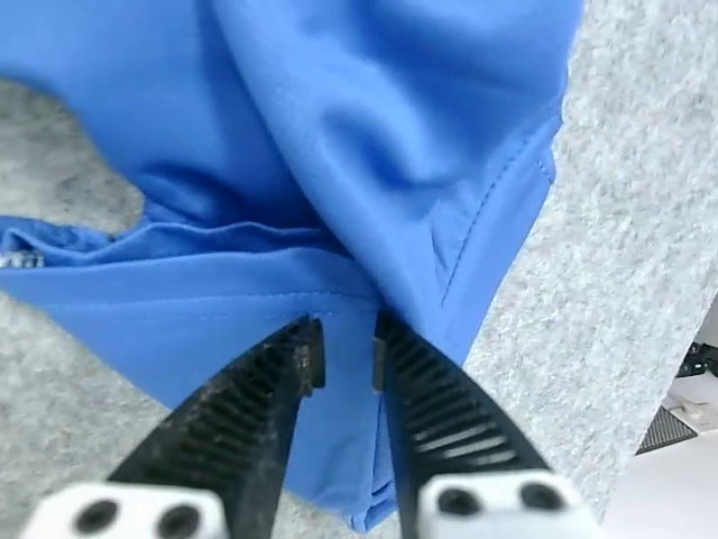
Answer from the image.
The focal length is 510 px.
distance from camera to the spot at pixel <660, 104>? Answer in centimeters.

Looks like 20.8 cm.

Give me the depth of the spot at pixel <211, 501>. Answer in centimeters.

Somewhere near 7.5 cm.

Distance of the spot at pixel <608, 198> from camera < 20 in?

yes

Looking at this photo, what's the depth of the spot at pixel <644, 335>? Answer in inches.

Roughly 10.5 in.

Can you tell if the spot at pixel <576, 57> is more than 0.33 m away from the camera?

no

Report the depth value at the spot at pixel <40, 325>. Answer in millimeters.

That's 142 mm.

